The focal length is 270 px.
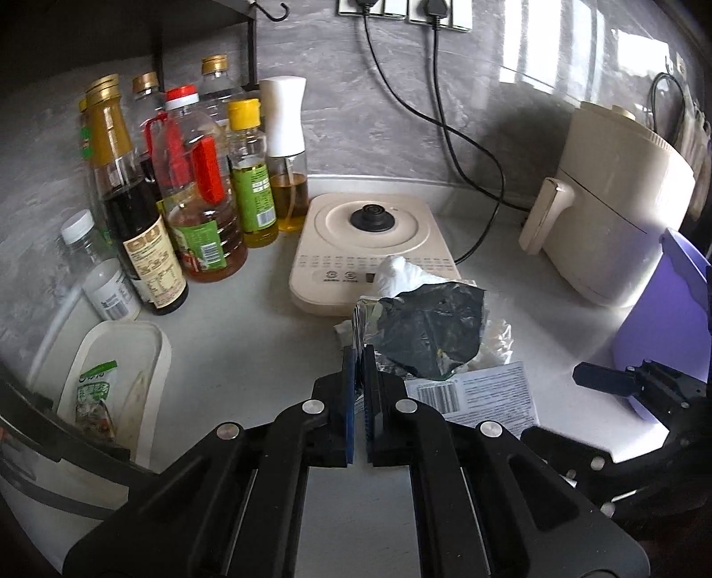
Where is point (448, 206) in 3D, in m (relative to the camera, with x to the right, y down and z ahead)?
(0.150, -0.128, 0.410)

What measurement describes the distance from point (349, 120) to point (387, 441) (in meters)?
0.384

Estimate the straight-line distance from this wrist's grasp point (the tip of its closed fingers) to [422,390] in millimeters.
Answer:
64

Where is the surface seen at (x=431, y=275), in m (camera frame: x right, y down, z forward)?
(0.068, -0.009, 0.237)

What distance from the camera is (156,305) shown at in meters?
0.233

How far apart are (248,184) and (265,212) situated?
0.043 m

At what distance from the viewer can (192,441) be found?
15.8 cm

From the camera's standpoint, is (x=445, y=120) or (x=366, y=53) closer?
(x=366, y=53)

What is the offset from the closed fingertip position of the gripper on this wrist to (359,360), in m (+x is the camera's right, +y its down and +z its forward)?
(0.002, -0.002, -0.013)

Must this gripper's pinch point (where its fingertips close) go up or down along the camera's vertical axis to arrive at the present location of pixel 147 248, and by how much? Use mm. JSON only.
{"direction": "up", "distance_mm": 69}

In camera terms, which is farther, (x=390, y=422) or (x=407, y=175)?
(x=407, y=175)

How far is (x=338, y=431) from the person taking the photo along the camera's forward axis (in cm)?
7.1

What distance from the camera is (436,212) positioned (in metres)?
0.417

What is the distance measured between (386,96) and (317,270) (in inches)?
10.25

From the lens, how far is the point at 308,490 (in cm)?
14.5

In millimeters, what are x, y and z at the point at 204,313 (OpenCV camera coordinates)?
(-158, 29, 254)

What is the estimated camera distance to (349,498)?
0.467 ft

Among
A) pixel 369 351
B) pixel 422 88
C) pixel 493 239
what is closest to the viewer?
pixel 369 351

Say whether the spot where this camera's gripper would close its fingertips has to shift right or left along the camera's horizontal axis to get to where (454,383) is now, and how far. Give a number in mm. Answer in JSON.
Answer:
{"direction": "right", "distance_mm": 68}

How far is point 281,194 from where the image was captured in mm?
330

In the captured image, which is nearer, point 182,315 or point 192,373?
point 192,373

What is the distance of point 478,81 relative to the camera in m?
0.281

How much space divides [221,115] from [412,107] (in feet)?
0.826

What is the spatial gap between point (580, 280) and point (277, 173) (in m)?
0.423

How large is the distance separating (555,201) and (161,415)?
0.469m

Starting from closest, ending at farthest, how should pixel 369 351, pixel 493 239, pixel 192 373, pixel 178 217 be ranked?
1. pixel 369 351
2. pixel 192 373
3. pixel 178 217
4. pixel 493 239

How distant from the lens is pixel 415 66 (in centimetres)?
27.5
